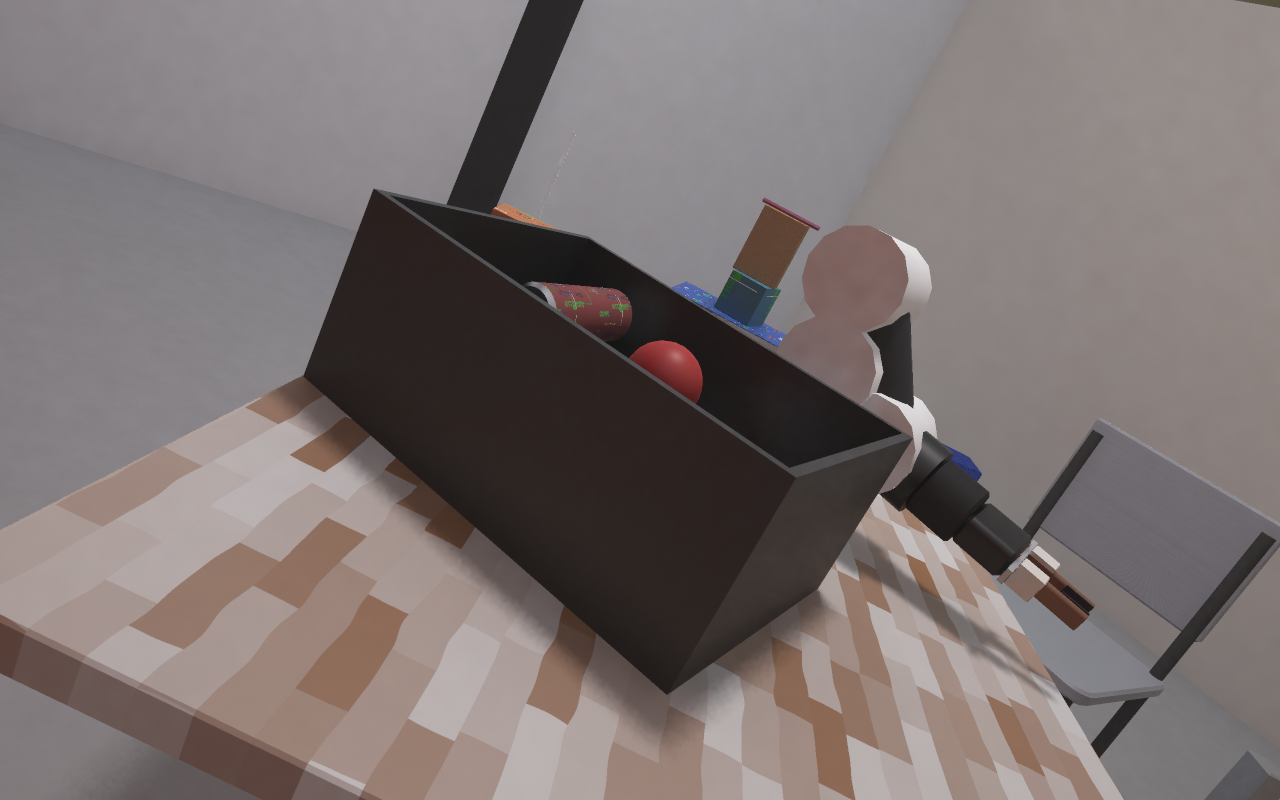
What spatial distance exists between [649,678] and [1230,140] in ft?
13.672

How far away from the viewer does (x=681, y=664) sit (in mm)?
549

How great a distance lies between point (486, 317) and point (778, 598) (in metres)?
0.313

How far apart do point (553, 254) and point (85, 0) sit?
288.7cm

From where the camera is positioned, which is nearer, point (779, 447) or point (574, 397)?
point (574, 397)

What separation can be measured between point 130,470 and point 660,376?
0.379m

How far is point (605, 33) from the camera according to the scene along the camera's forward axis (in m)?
3.809

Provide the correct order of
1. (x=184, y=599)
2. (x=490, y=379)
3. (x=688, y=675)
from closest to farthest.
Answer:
(x=184, y=599) < (x=688, y=675) < (x=490, y=379)

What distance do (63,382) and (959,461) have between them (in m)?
2.767

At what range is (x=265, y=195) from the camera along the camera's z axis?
3445mm

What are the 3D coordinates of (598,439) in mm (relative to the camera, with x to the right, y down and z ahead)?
(-28, 26, 574)

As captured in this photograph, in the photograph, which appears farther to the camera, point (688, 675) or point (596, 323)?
point (596, 323)

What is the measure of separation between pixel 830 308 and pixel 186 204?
285.9 cm

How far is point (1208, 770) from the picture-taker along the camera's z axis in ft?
8.859

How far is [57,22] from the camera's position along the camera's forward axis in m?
2.849

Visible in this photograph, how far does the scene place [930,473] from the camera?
883 mm

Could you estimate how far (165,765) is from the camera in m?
1.120

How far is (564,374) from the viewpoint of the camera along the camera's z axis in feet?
1.921

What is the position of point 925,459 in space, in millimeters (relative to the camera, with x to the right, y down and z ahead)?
(292, 61, 882)

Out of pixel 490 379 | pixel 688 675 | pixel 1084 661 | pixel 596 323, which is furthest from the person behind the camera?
pixel 1084 661

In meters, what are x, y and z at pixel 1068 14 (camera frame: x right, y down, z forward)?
(2.135, -1.920, 4.294)

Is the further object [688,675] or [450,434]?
[450,434]

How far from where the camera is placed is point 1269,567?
329.7cm
